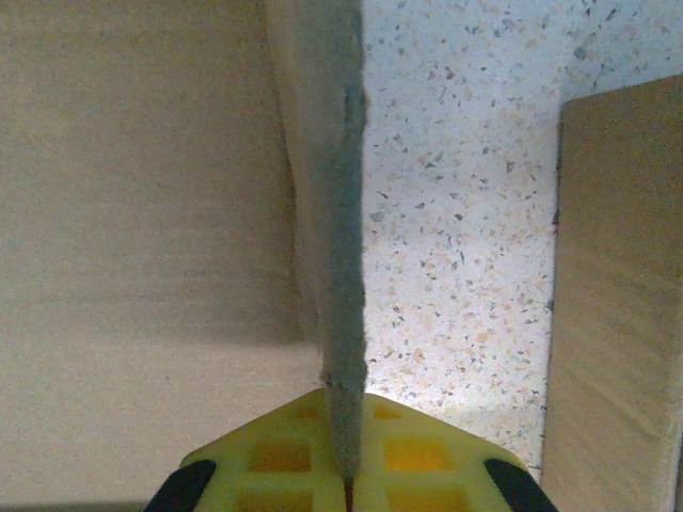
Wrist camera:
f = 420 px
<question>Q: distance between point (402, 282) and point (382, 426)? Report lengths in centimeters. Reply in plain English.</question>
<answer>Around 7.3 cm.</answer>
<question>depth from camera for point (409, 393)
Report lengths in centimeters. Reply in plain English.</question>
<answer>15.2 cm.</answer>
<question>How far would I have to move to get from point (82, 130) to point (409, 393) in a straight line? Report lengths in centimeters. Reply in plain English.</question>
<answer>I get 13.2 cm.</answer>
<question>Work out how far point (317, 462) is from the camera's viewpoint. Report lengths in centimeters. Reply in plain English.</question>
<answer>Approximately 6.4 cm.</answer>
